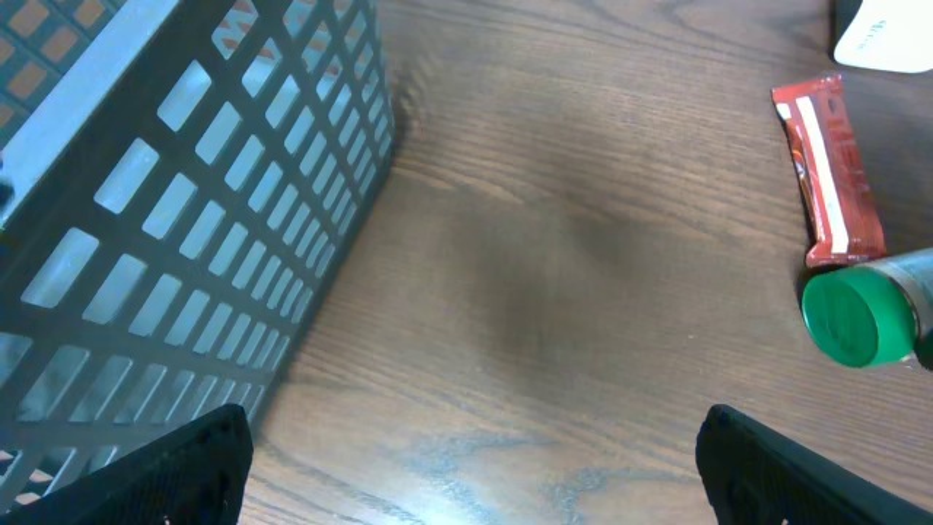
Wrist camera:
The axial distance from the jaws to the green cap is eighteen centimetres.
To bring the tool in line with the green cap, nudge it right.
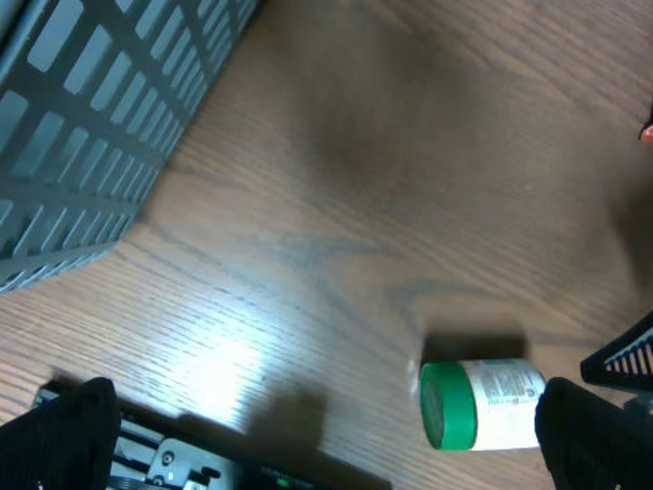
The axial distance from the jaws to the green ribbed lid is seventeen centimetres.
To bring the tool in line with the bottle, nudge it right.
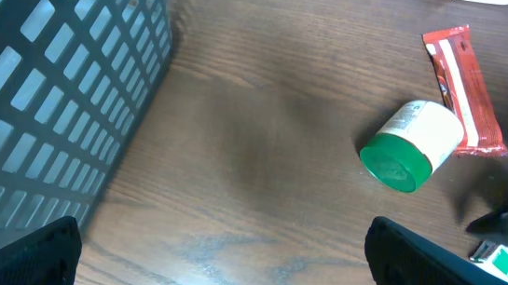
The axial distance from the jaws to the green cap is nineteen centimetres.
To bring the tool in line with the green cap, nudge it right.
